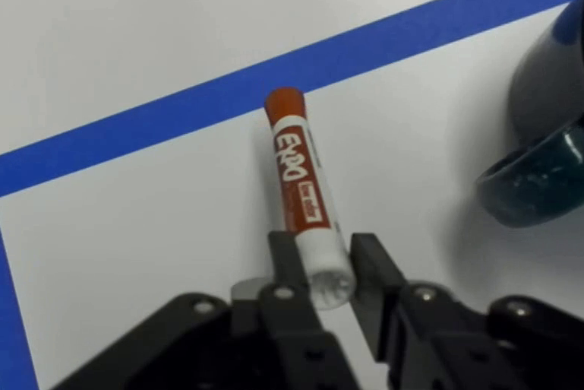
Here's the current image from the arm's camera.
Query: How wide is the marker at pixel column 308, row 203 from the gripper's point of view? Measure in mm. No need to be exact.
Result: 16 mm
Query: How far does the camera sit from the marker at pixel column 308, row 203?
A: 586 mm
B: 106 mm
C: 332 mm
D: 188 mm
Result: D
